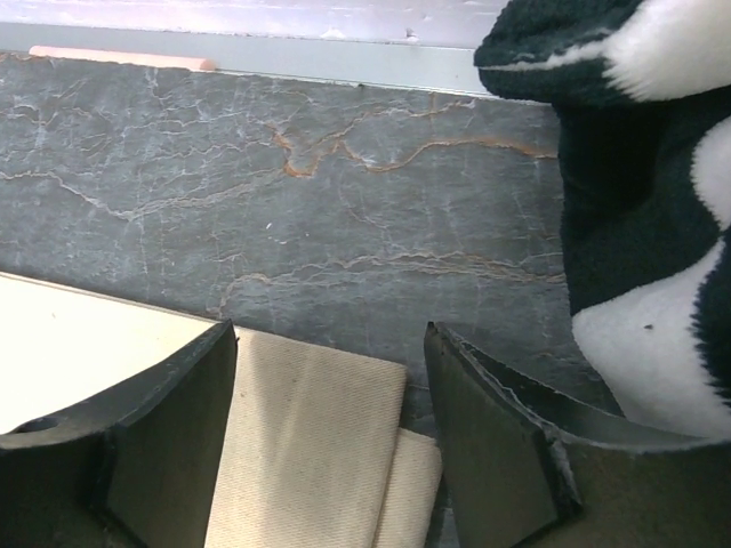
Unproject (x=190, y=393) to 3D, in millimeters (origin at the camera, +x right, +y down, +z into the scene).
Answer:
(-35, 24, 97)

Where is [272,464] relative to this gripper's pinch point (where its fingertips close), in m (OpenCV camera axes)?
(-0.019, 0.045, 0.010)

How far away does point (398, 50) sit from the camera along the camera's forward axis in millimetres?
189

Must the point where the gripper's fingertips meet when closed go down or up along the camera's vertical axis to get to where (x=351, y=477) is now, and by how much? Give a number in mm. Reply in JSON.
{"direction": "down", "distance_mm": 45}

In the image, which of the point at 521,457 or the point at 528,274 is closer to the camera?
the point at 521,457

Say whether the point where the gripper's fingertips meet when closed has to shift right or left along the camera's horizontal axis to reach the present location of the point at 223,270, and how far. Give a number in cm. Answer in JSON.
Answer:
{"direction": "left", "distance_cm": 4.3}

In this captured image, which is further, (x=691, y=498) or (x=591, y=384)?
(x=591, y=384)

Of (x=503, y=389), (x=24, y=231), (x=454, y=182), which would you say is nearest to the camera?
(x=503, y=389)

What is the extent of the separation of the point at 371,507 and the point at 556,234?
100mm

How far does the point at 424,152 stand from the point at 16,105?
227 mm

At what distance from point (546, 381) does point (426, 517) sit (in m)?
0.052

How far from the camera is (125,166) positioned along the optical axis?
0.709 ft

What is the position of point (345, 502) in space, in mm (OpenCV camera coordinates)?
(-6, 70, 149)

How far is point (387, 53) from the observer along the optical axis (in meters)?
0.190

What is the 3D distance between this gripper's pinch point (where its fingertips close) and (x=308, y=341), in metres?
0.021

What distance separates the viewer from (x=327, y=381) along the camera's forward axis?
162mm

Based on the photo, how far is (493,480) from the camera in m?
0.085

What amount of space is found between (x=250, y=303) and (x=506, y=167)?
10.0 centimetres

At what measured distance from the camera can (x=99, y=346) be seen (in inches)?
7.38

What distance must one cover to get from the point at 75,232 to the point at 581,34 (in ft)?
0.696

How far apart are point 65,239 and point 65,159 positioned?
1.71 inches

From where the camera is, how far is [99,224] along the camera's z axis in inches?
8.29

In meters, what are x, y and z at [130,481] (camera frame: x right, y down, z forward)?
(-0.034, 0.030, 0.069)

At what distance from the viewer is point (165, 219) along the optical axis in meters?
0.201

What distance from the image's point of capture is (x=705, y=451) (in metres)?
0.042

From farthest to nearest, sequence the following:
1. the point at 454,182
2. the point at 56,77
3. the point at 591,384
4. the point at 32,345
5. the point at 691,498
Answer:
the point at 56,77 > the point at 32,345 > the point at 454,182 > the point at 591,384 > the point at 691,498

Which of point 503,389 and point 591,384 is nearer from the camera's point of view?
point 503,389
